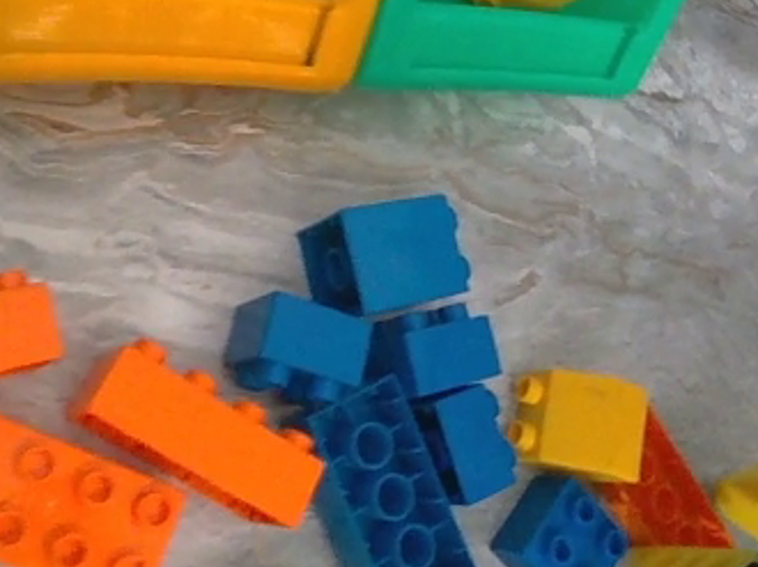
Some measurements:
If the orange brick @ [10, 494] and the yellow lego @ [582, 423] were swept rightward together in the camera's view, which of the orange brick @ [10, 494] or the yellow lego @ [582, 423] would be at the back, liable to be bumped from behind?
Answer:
the orange brick
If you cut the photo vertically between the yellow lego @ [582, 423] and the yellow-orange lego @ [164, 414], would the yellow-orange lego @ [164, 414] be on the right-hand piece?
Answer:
no
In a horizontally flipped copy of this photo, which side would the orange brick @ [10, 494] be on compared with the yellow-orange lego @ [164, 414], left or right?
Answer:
right
